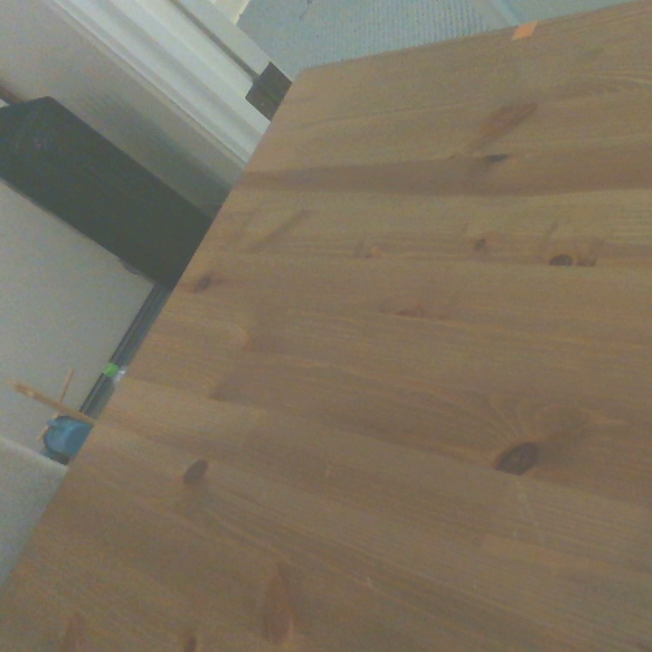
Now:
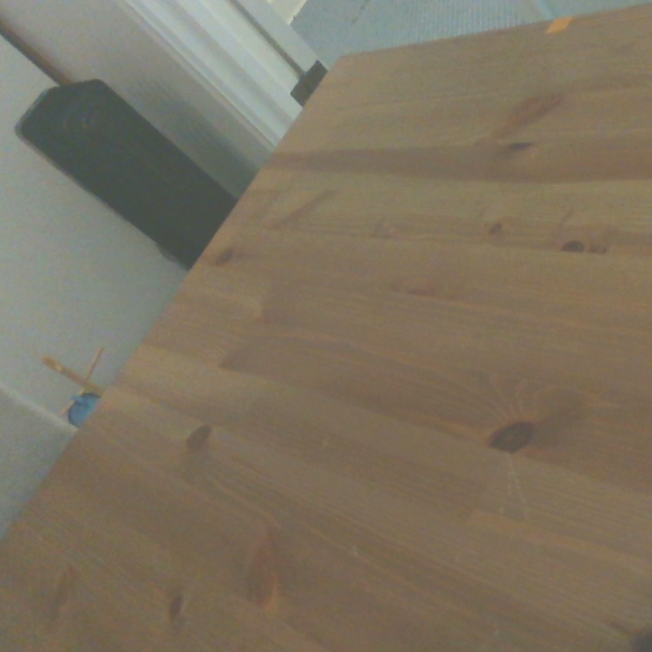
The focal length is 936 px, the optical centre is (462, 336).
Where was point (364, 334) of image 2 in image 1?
[355, 358]
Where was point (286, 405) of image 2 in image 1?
[283, 436]
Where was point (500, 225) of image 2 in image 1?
[484, 241]
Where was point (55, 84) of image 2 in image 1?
[4, 104]
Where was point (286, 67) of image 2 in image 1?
[239, 71]
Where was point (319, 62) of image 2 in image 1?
[272, 65]
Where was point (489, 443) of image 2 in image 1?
[495, 465]
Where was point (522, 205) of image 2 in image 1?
[505, 219]
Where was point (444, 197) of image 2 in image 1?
[424, 214]
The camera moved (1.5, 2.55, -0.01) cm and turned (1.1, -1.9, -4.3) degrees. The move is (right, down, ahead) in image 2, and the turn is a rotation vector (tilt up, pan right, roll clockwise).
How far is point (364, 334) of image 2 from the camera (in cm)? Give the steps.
Same point in image 1: (355, 358)
Lens distortion: small
Corrected for the turn = (355, 358) rotated by (-1.1, 1.9, 4.3) degrees = (384, 369)
Shift in y = 369 − 334 = 35 px
Pixels from centre = 369 − 336 = 33 px
Depth = (focal length × move down − pixels from centre × move ahead) / shift = (936 × 2.55 − 33 × (-0.01)) / 35 = (2386.8 − (-0.33)) / 35 = 2387.13 / 35 = 68.2 cm
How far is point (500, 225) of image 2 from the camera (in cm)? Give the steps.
Same point in image 1: (484, 241)
Lens distortion: small
Corrected for the turn = (484, 241) rotated by (-1.1, 1.9, 4.3) degrees = (521, 262)
Shift in y = 262 − 225 = 37 px
Pixels from centre = 262 − 336 = -74 px
Depth = (focal length × move down − pixels from centre × move ahead) / shift = (936 × 2.55 − (-74) × (-0.01)) / 37 = (2386.8 − 0.74) / 37 = 2386.06 / 37 = 64.5 cm
